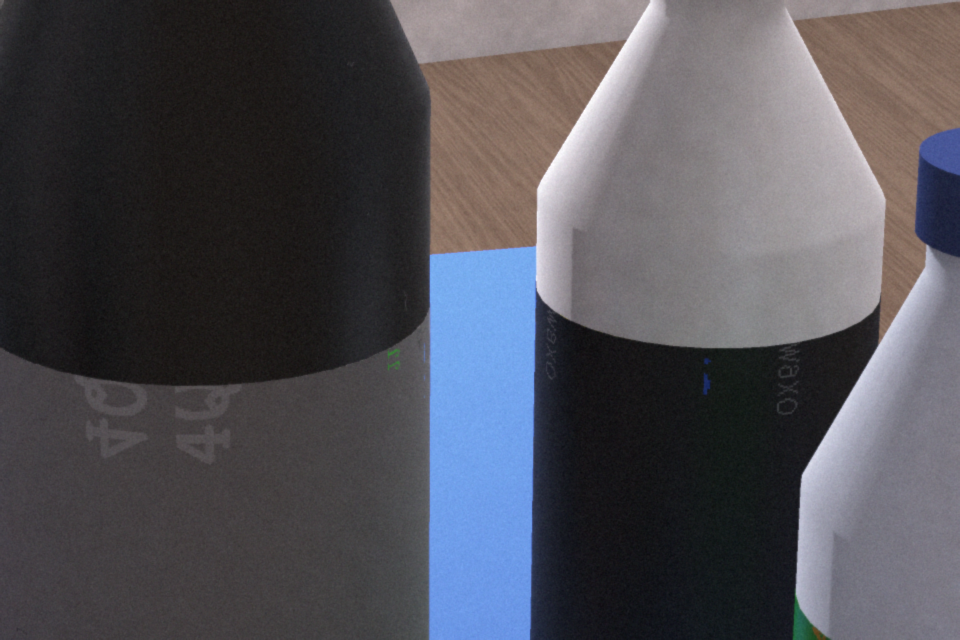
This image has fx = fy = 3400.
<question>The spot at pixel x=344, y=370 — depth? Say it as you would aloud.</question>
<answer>Five hundred forty-three millimetres.</answer>
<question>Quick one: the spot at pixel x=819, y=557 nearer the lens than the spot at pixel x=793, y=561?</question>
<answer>Yes.</answer>
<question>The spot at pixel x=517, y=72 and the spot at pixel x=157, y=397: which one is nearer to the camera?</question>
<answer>The spot at pixel x=157, y=397.</answer>
